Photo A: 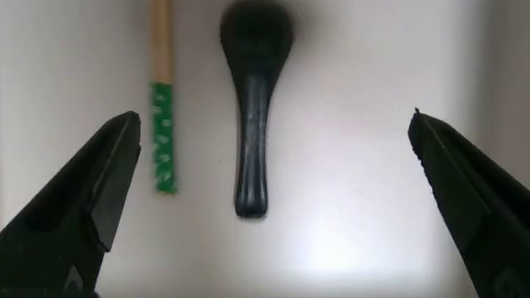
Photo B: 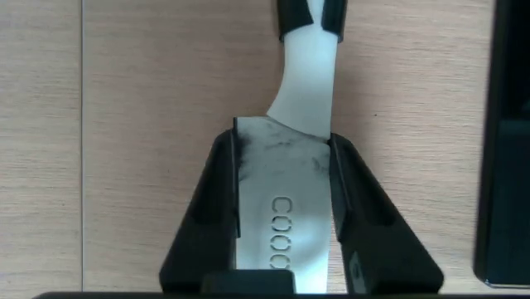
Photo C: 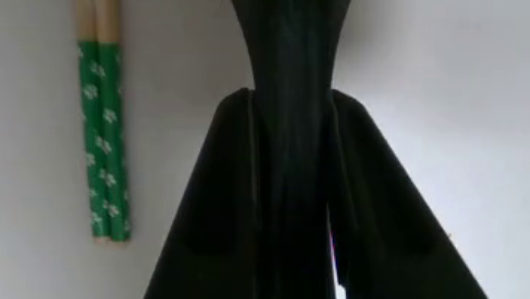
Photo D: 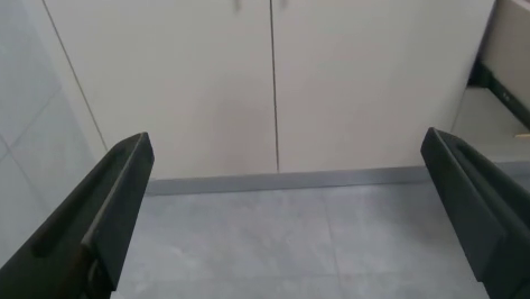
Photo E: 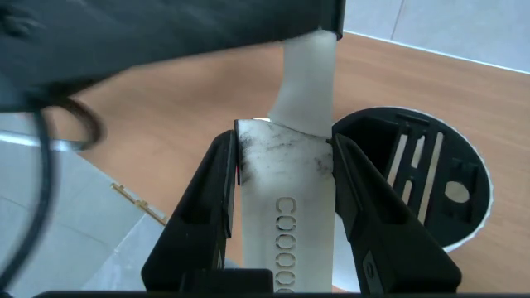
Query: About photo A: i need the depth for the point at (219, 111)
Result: 243 millimetres
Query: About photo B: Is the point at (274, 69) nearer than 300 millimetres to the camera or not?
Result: yes
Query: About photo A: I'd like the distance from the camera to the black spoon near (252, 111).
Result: 220 millimetres
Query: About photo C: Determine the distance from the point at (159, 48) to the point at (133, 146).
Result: 40 millimetres
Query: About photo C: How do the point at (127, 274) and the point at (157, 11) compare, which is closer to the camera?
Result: the point at (157, 11)
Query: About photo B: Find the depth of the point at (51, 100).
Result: 139 millimetres
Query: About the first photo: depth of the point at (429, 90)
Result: 246 millimetres
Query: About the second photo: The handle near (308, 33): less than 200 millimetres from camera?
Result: yes
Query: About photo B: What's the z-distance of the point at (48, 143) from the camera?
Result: 140 millimetres
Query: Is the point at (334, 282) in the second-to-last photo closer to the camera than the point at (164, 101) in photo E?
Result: no
